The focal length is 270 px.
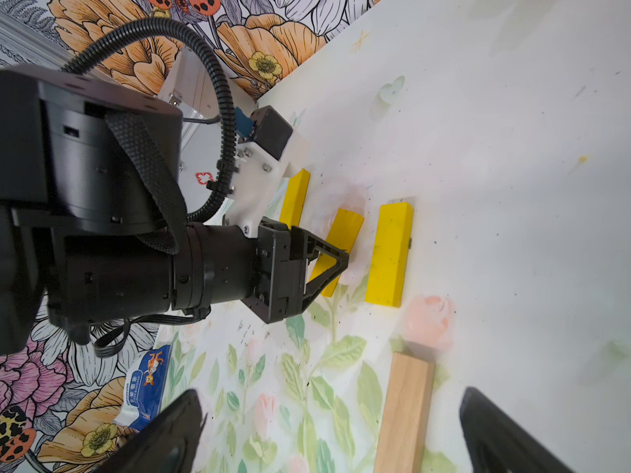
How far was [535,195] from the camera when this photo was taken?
0.184m

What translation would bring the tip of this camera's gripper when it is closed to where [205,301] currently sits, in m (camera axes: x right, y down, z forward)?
(-0.085, -0.010, 0.101)

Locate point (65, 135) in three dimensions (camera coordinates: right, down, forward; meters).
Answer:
(-0.111, -0.042, 0.126)

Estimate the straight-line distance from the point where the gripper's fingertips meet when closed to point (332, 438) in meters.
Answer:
0.191

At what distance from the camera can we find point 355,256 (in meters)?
0.287

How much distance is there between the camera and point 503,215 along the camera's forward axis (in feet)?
0.637

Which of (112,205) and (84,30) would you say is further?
(84,30)

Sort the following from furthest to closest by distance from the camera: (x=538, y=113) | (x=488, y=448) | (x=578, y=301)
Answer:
(x=538, y=113), (x=578, y=301), (x=488, y=448)

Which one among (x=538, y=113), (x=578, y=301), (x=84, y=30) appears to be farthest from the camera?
(x=84, y=30)

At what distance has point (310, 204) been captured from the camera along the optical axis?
1.220 ft

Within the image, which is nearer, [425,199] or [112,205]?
[112,205]

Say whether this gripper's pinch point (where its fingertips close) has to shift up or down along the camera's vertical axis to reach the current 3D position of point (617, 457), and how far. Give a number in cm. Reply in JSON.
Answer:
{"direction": "down", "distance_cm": 5.2}

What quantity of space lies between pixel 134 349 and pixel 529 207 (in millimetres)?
837

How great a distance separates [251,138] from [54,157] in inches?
4.38

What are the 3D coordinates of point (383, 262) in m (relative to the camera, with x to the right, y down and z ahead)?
(0.064, 0.023, 0.243)

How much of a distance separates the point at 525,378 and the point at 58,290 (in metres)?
0.283

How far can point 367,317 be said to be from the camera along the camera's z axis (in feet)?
0.827

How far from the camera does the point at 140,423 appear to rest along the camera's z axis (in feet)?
1.665

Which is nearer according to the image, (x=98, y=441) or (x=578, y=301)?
(x=578, y=301)

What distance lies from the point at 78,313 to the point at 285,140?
0.168 meters

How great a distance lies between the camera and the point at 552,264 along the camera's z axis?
0.541ft

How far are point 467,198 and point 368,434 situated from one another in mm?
204

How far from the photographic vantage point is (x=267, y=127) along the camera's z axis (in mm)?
208

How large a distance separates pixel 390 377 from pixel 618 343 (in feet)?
0.454

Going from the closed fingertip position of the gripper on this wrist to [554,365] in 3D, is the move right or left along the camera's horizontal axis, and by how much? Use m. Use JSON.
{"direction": "right", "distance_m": 0.139}

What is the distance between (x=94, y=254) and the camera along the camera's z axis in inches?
6.05

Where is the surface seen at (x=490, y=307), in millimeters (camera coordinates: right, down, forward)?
(126, 48, 182)
